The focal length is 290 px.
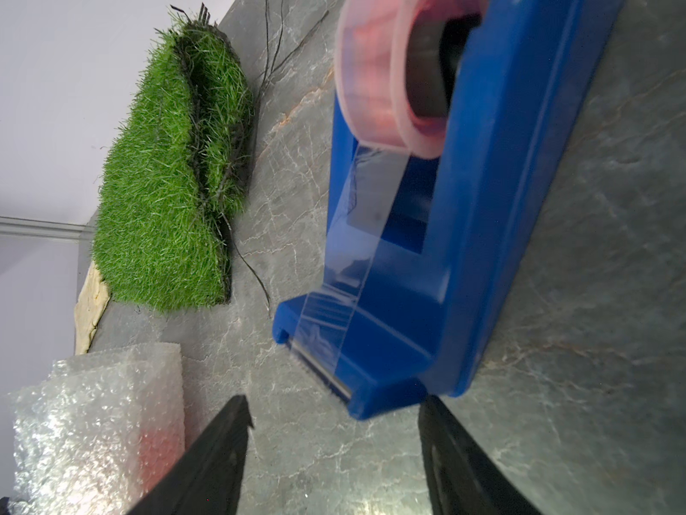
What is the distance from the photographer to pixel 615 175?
9.7 centimetres

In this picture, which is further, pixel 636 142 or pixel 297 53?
pixel 297 53

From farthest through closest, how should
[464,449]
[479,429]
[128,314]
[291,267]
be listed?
[128,314], [291,267], [479,429], [464,449]

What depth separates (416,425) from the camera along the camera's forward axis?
5.29 inches

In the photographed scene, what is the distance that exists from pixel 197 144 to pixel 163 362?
6.80 inches

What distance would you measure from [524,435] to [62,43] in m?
0.51

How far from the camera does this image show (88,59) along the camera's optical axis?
0.32 m

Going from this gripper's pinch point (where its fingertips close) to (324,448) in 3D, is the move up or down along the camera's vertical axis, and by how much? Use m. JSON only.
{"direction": "down", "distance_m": 0.053}

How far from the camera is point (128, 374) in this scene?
21.1 cm

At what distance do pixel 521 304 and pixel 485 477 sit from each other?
65mm

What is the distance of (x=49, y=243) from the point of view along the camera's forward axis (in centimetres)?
67.5

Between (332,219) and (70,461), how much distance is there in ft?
0.82

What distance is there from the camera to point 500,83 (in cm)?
6.2

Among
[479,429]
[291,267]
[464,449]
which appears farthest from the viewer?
[291,267]

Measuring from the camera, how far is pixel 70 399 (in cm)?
19.6

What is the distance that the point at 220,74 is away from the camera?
21.7 centimetres

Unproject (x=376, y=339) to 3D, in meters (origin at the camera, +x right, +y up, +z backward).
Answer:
(0.010, -0.023, -0.088)

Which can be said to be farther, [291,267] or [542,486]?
[291,267]

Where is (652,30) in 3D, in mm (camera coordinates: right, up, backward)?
(97, 66, -93)

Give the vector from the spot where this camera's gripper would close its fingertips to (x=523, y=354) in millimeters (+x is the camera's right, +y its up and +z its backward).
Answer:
(70, 15, -14)

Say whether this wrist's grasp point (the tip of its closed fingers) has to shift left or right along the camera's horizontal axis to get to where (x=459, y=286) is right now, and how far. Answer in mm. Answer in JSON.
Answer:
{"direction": "right", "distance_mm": 36}

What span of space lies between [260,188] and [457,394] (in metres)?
0.18

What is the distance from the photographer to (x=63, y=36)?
0.29 metres

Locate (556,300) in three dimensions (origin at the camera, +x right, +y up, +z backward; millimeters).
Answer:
(75, -14, -105)

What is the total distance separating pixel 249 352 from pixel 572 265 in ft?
0.65

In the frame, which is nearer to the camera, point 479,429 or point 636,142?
point 636,142

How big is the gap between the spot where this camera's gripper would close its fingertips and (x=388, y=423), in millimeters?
60
